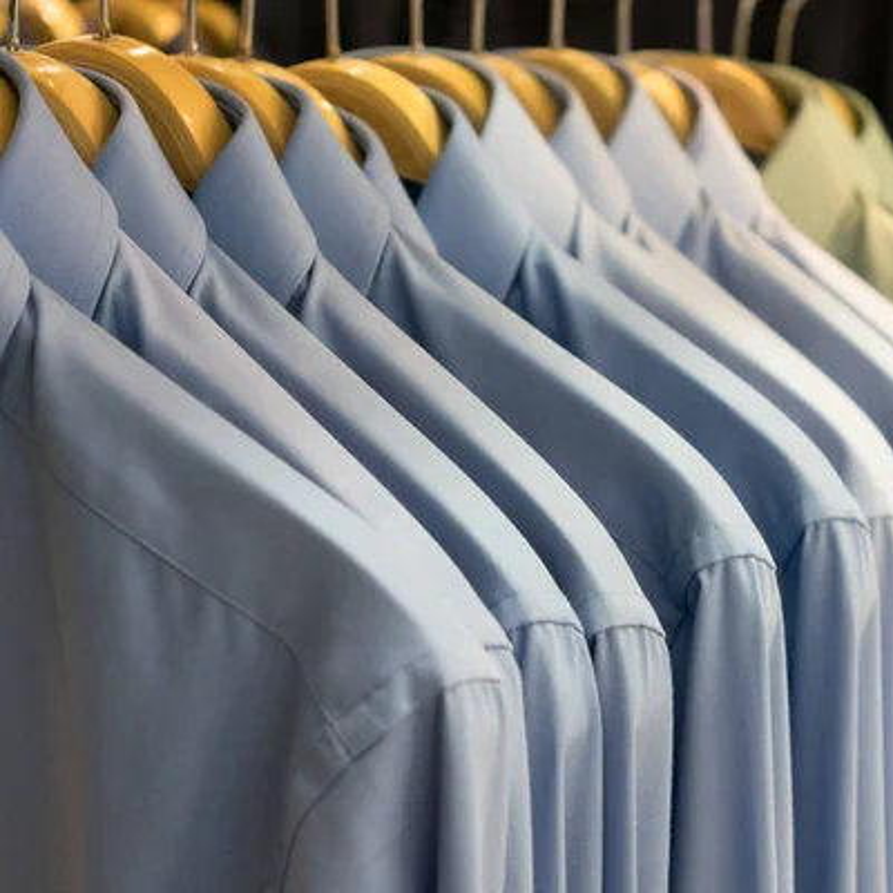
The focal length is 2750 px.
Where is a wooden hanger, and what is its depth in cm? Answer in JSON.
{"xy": [735, 97], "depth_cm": 182.6}
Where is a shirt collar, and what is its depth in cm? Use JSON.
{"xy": [255, 206], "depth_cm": 140.8}
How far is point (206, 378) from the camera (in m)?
1.296
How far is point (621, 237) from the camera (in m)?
1.585
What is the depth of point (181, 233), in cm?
136.5
